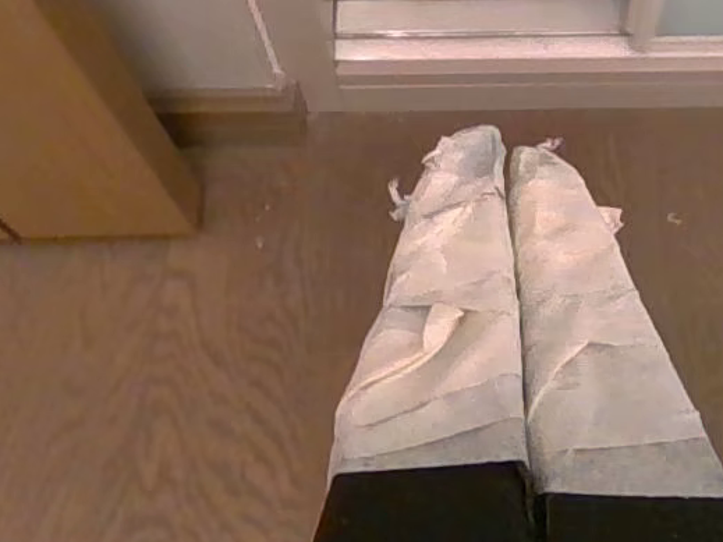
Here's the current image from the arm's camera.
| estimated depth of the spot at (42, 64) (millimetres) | 548 |
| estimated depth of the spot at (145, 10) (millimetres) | 681 |
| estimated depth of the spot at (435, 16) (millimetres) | 785 |
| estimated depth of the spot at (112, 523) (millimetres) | 736 |
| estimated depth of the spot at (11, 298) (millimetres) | 815 |
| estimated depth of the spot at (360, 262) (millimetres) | 786 |
